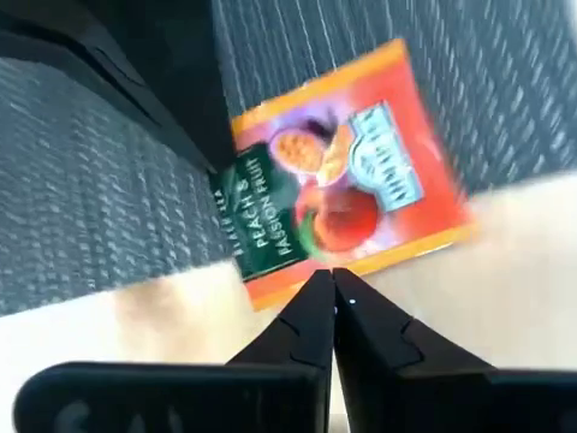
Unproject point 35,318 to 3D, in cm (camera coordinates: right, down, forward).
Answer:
(-12.0, 4.8, 18.1)

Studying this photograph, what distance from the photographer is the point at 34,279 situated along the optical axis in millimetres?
182

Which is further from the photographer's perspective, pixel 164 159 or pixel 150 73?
pixel 164 159

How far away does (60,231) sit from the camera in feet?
0.58

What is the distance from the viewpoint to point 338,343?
8.9 cm

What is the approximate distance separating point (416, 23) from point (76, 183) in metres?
0.16

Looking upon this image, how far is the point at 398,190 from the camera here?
135mm

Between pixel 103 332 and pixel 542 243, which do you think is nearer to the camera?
pixel 542 243

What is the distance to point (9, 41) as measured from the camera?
110 millimetres

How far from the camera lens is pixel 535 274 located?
12.3cm

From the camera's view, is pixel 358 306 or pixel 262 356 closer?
pixel 262 356

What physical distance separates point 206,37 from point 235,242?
0.07 m

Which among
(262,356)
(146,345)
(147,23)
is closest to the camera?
(262,356)

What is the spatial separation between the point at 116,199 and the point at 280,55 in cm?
9.3

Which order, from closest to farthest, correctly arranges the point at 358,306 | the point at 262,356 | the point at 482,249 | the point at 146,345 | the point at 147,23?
1. the point at 262,356
2. the point at 358,306
3. the point at 147,23
4. the point at 482,249
5. the point at 146,345

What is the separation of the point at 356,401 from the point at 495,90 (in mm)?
109

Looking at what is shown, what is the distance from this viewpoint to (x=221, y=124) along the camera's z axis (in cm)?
13.5

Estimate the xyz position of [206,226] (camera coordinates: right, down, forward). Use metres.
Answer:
(-0.033, 0.004, 0.157)

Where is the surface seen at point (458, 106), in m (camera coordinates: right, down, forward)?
(0.057, -0.037, 0.132)

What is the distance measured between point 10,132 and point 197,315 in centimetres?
13.4

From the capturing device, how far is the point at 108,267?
6.68 inches

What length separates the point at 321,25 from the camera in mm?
147

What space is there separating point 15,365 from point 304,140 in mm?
175
